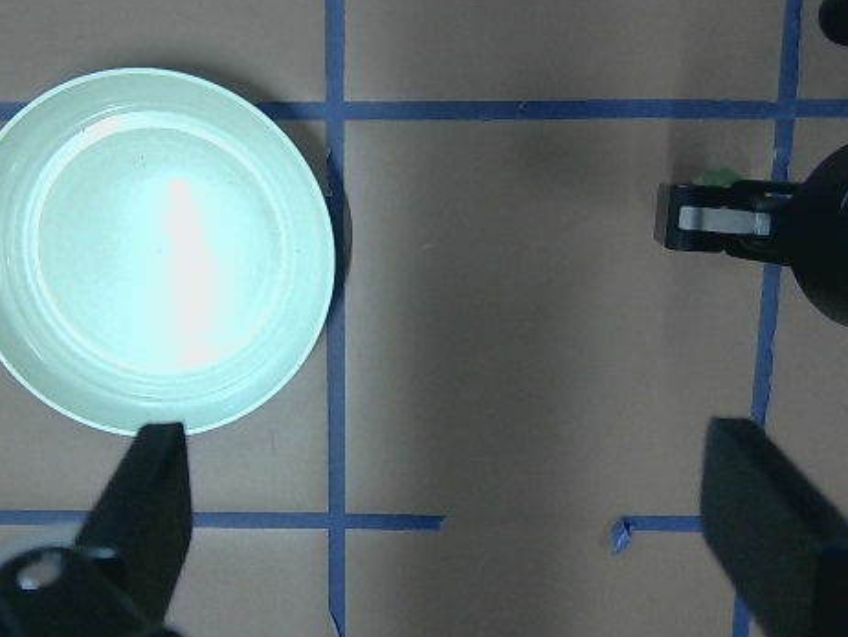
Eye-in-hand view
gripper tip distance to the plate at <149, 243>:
34.1 centimetres
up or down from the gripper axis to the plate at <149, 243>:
down
